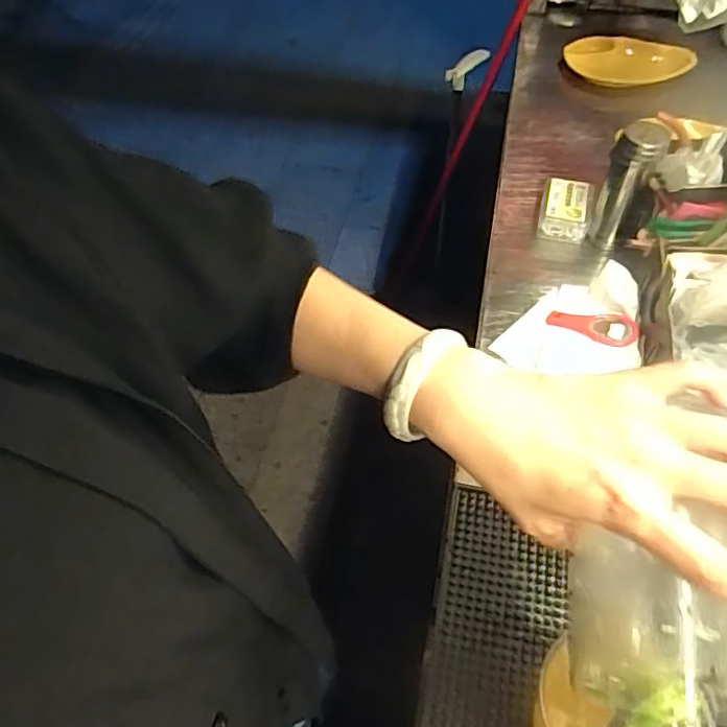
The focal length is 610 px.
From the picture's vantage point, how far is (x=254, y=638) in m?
0.334

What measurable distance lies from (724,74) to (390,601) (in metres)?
0.932

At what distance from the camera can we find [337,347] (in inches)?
13.16

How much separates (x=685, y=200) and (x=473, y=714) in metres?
0.559

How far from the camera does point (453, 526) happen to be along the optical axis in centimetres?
53.8

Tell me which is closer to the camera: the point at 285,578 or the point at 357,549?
the point at 285,578

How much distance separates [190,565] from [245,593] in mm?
68

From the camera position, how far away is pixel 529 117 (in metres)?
0.884

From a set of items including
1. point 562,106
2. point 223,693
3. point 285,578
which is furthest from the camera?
point 562,106

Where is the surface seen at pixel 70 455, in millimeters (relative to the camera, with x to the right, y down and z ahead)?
(-103, 33, 214)

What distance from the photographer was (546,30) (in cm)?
100.8

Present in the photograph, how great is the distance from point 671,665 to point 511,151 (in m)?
0.715

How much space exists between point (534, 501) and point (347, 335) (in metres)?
0.130

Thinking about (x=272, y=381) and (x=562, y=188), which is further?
(x=562, y=188)

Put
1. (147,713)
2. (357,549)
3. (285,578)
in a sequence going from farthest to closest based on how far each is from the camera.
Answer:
(357,549), (285,578), (147,713)

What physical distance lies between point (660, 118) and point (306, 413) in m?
1.040

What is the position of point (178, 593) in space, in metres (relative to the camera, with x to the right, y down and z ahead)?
(-0.078, 0.097, 0.254)

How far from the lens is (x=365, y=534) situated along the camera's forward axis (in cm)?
79.5

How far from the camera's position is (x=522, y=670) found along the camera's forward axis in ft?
1.520

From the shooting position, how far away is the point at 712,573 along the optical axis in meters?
0.262

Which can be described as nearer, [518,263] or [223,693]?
[223,693]

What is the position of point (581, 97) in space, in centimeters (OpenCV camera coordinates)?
(33.1, -40.4, 92.0)

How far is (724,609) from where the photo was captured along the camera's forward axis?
0.276 m
